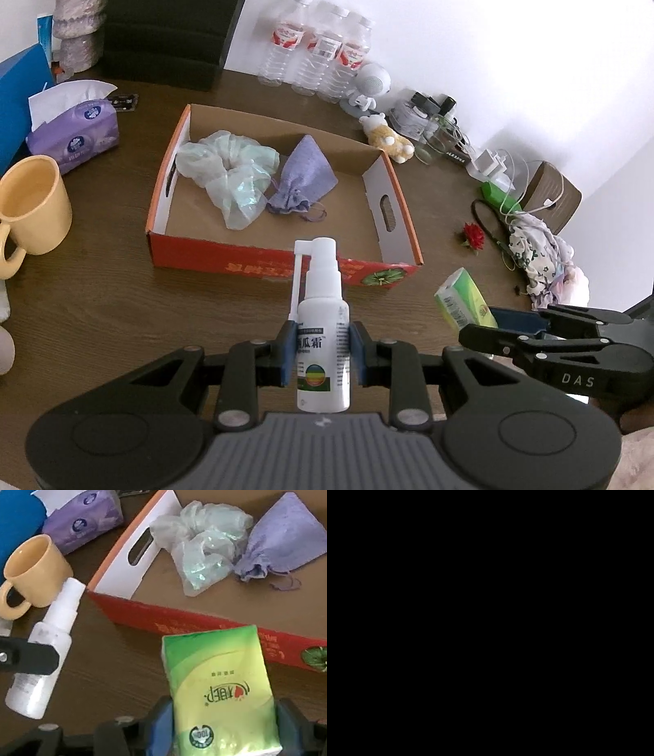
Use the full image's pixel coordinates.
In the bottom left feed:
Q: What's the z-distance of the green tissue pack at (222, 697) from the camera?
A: approximately 0.144 metres
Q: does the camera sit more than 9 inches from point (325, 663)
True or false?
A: true
